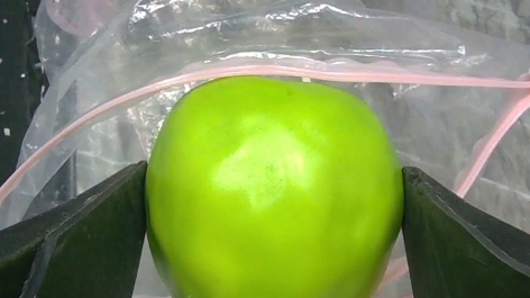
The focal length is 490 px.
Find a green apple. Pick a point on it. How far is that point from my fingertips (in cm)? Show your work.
Where the fingertips would meet: pixel (274, 179), depth ≈ 14.9 cm
Green apple: pixel (275, 177), depth ≈ 12.0 cm
Ahead = object depth - fingertip depth = 12.0 - 14.9 = -2.9 cm
Right of the fingertips ≈ 0.2 cm
Down from the fingertips ≈ -0.4 cm
Total distance = √(ahead² + right² + down²) = √((-2.9)² + 0.2² + (-0.4)²) = 2.9 cm
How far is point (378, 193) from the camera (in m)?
0.13
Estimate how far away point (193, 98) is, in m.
0.14
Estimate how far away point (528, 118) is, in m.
0.29
